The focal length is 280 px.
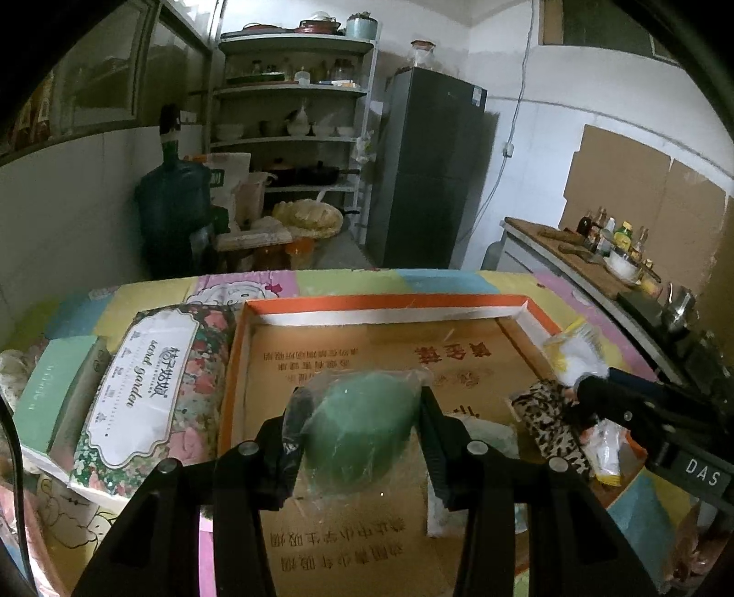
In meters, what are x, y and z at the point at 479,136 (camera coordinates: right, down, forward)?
(0.777, -1.242, 1.493)

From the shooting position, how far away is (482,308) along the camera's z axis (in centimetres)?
27.8

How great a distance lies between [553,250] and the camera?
0.794m

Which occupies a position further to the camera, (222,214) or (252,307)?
(222,214)

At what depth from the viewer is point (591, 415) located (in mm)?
120

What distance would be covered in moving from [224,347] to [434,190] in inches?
74.02

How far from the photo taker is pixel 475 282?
36.8 centimetres

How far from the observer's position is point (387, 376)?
109mm

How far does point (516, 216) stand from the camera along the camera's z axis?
1.572 m

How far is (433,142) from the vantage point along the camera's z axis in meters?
1.478

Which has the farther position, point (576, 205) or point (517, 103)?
point (517, 103)

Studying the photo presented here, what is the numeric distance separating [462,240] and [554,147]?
3.561 ft

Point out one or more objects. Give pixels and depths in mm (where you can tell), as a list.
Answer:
- clear plastic bag (358, 427)
- pale green box (51, 391)
- floral tissue pack (142, 381): 111 mm

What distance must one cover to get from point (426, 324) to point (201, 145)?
1.735m

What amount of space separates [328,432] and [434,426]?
0.036m

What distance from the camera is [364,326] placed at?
0.253m

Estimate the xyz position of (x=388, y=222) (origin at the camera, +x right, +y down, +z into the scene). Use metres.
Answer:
(0.159, -0.649, 1.791)

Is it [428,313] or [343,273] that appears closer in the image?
[428,313]
